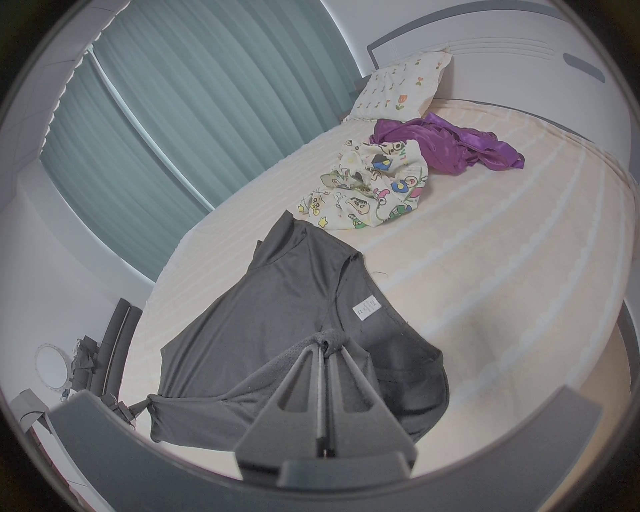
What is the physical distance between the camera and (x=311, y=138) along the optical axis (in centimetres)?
133.3

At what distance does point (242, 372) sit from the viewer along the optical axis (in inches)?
8.93

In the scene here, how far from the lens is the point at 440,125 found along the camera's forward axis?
0.258m

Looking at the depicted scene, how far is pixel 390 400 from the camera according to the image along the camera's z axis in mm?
132

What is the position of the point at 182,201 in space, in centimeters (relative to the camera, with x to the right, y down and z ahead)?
(-132.7, -53.2, 135.8)

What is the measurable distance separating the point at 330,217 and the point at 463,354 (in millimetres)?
297

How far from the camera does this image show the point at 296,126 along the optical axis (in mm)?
1233

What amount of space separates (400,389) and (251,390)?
0.191 m

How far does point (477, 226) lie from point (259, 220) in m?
0.574

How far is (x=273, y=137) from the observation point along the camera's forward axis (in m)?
1.250

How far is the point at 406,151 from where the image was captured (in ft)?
0.762

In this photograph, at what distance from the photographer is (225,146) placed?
1188 millimetres

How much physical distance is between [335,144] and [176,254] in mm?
1236

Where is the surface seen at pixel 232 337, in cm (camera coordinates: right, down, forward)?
(-16.1, 15.0, 28.3)

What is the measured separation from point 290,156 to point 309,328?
3.541ft

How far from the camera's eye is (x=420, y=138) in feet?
0.847

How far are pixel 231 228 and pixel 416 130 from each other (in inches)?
27.35

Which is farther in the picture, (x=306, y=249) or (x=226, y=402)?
(x=306, y=249)

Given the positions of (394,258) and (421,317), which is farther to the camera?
(394,258)

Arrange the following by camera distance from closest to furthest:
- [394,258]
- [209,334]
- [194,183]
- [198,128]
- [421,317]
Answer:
[421,317]
[394,258]
[209,334]
[198,128]
[194,183]

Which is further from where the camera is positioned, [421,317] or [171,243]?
[171,243]

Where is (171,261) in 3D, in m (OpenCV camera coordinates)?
(-1.024, 0.034, 0.973)

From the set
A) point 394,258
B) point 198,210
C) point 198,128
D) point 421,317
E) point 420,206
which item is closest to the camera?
point 421,317
